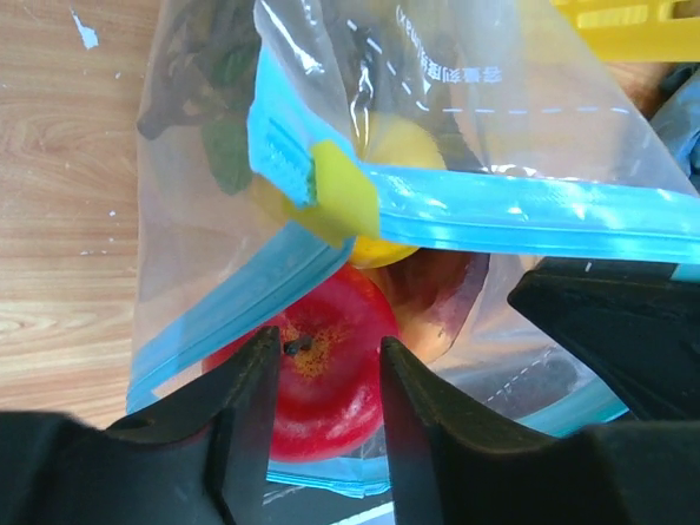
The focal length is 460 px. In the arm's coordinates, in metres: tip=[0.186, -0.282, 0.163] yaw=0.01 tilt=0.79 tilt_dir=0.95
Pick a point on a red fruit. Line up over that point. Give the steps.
Red fruit: pixel (329, 412)
Where the gripper would land: (327, 344)
Error right in the picture ≈ -0.004 m
Error up in the picture ≈ -0.020 m
Picture right, in the arm's axes = (cos(yaw), sin(yaw)) = (cos(0.01), sin(0.01)) = (1.000, 0.010)
Picture up, in the arm's axes = (-sin(yaw), cos(yaw)) = (-0.010, 1.000)
Move = error right × picture right + error up × picture up = -0.004 × (1.000, 0.010) + (-0.020) × (-0.010, 1.000) = (-0.004, -0.020) m
Goal = tip + move = (0.186, -0.282) + (-0.004, -0.020) = (0.182, -0.302) m
Length of the move = √((-0.004)² + (-0.020)²) = 0.02040 m
Lined up before moving (within 0.02 m)? 0.02040 ≥ 0.02, so no
